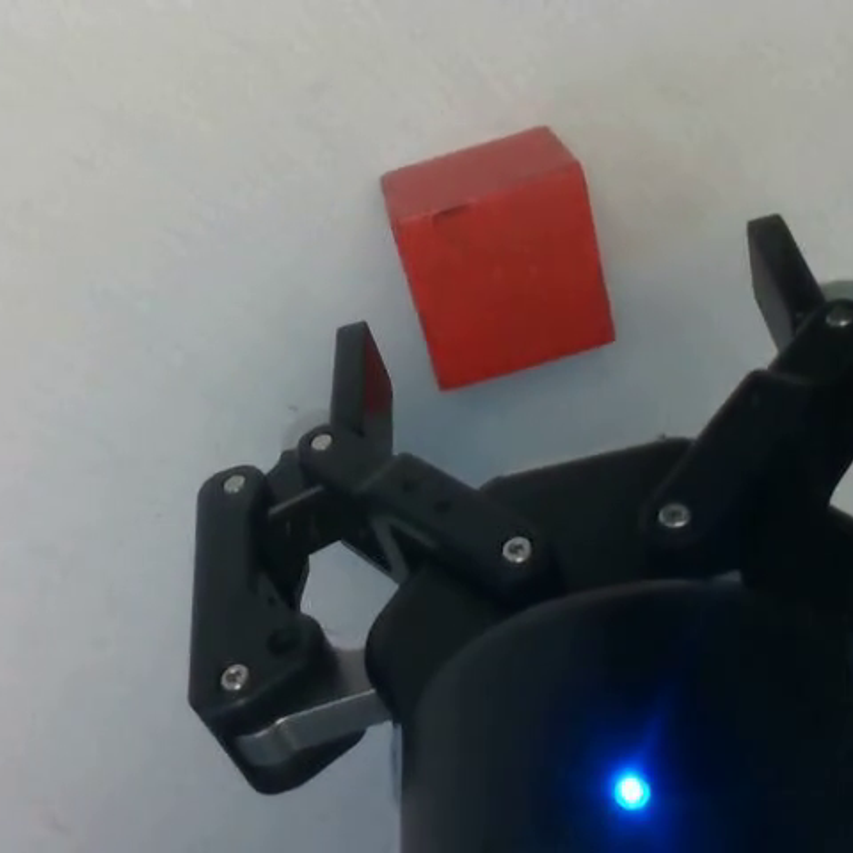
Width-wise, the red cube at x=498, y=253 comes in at 4.9 cm.
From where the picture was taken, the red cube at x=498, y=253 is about 27.5 cm away.
